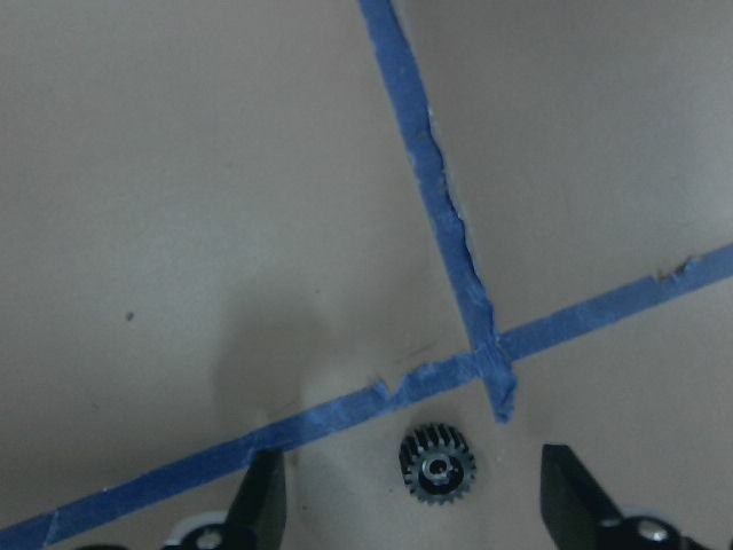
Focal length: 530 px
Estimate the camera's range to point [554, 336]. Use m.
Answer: 0.162 m
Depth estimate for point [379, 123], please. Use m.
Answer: 0.146 m
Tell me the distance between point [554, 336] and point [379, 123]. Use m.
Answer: 0.082 m
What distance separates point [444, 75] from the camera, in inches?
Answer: 5.7 in
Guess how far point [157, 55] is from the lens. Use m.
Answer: 0.137 m
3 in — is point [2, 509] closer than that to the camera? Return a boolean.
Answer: false
